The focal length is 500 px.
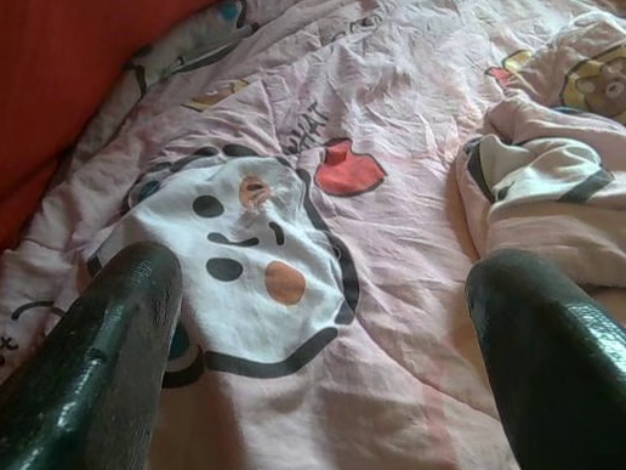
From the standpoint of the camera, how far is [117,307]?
0.07 m

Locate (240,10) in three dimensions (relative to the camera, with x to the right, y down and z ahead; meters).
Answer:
(-0.090, -0.278, 0.613)

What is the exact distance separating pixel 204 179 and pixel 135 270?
28.0 centimetres

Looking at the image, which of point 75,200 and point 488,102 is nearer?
point 75,200

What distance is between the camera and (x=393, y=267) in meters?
0.34

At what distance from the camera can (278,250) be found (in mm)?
328

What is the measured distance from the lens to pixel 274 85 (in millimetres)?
447

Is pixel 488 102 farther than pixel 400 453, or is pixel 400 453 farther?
pixel 488 102

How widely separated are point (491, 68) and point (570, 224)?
33.1 cm

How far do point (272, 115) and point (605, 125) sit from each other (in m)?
0.25

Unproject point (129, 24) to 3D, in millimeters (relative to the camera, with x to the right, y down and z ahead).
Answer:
(-150, -171, 398)

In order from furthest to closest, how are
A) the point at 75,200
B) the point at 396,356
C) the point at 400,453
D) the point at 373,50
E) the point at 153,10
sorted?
the point at 373,50
the point at 153,10
the point at 75,200
the point at 396,356
the point at 400,453

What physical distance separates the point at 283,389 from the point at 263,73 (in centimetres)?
34.1

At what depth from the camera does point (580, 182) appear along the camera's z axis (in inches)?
11.72

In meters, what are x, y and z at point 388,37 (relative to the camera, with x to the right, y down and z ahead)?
(0.079, -0.207, 0.524)

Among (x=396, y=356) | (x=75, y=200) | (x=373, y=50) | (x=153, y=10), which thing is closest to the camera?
(x=396, y=356)

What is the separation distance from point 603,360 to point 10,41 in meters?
0.29

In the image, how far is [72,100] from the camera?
0.36m

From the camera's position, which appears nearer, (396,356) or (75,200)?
(396,356)

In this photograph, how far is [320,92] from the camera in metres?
0.45

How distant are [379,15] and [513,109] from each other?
0.26m

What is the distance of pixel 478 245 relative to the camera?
355 millimetres

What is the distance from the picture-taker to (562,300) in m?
0.08
